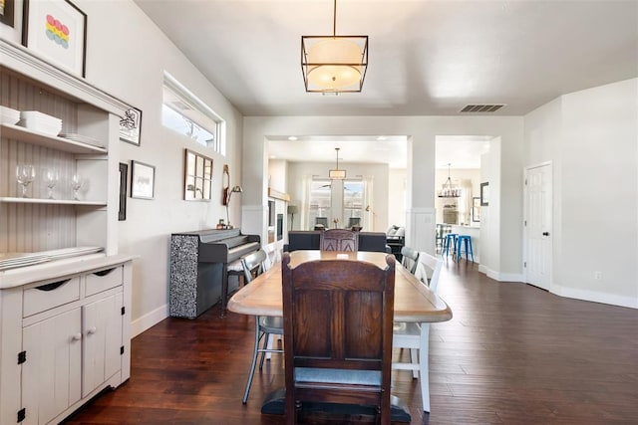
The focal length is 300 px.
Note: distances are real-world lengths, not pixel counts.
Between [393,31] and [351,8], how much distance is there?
560 mm

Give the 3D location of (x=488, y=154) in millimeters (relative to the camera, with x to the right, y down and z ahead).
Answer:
(3540, -1204, 6246)

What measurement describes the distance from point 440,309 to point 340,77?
1.88 metres

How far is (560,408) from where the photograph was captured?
1.81 meters

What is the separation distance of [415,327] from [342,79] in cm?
190

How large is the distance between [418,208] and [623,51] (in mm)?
3166

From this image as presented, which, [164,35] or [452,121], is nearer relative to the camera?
[164,35]

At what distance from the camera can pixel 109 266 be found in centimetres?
180

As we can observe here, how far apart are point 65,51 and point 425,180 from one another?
507 cm

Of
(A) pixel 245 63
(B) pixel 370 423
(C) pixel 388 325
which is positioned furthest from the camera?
(A) pixel 245 63

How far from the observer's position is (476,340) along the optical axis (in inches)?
110

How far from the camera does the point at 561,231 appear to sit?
4469 millimetres

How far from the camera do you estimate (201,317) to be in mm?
3328

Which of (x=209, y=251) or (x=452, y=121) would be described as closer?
(x=209, y=251)

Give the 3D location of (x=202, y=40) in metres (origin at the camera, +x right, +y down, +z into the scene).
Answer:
(-1.24, -1.84, 3.19)

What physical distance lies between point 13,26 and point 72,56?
0.35 metres

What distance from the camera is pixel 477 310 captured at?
3.70 meters

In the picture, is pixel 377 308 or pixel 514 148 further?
pixel 514 148

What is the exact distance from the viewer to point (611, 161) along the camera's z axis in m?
4.12

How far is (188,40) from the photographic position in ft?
10.5

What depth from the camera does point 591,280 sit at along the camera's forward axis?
4.26 metres

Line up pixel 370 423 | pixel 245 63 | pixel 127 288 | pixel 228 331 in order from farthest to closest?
1. pixel 245 63
2. pixel 228 331
3. pixel 127 288
4. pixel 370 423

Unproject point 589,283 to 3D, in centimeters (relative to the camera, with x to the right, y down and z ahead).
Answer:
(385, 101, 427)
